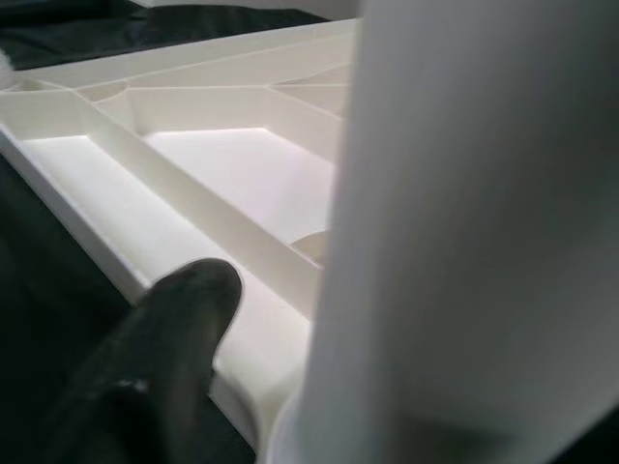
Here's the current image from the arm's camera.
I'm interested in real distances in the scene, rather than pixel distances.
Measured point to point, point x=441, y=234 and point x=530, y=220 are 1.5 cm apart.
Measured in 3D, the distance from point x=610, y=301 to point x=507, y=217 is 2.4 cm.
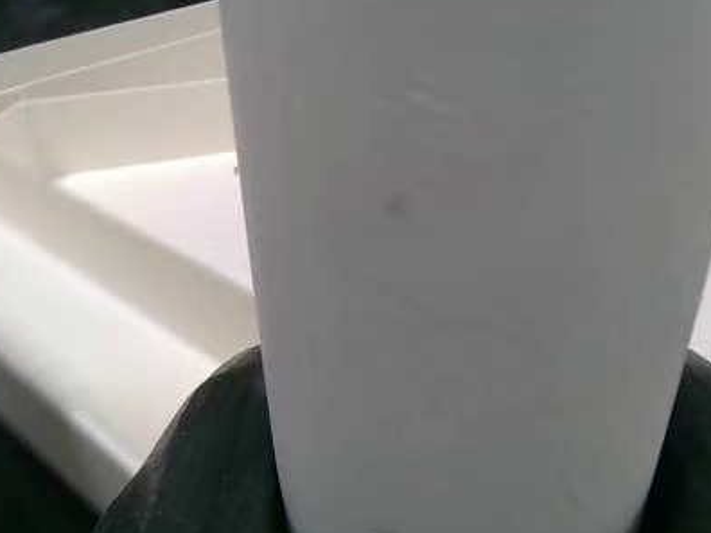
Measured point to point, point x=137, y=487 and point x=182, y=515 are 0.7 cm apart.
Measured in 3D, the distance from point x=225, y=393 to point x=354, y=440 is 1.9 cm.
